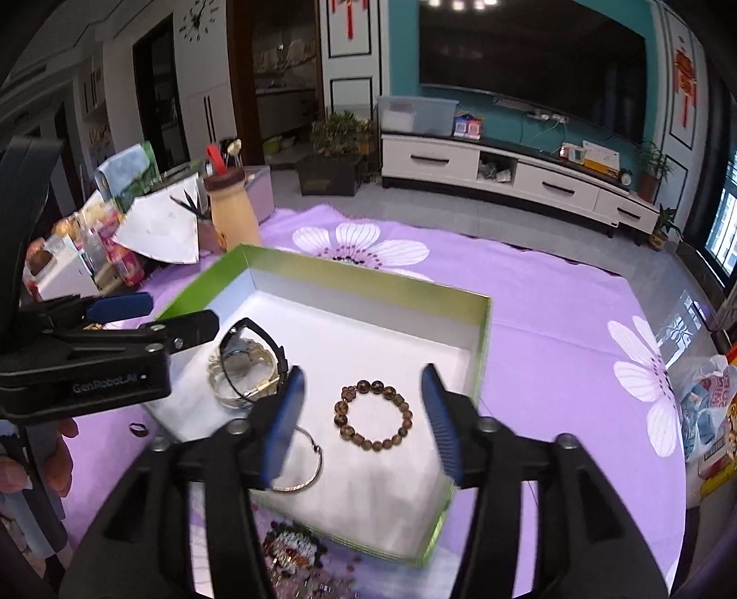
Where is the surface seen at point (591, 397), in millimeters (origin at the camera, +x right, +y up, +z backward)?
(237, -102, -211)

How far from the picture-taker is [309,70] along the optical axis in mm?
2832

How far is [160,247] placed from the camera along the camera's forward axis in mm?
352

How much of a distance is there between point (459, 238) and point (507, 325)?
7.64 inches

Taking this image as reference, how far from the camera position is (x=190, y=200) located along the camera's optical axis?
14.36 inches

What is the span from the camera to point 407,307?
0.863ft

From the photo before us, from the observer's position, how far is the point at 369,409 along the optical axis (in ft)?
0.752

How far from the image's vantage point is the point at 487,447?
0.222 ft

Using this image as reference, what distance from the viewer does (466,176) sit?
1534 mm

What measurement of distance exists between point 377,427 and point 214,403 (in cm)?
15.3

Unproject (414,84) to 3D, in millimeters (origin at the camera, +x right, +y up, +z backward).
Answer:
(337, 1450, -1479)

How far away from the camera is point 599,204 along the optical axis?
1274 millimetres

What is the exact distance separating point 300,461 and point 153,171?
690mm

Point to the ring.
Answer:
(302, 463)

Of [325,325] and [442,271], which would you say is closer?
[325,325]

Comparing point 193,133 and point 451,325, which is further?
point 193,133

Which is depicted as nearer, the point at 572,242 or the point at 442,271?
the point at 442,271

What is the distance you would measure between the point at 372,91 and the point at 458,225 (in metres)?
1.155
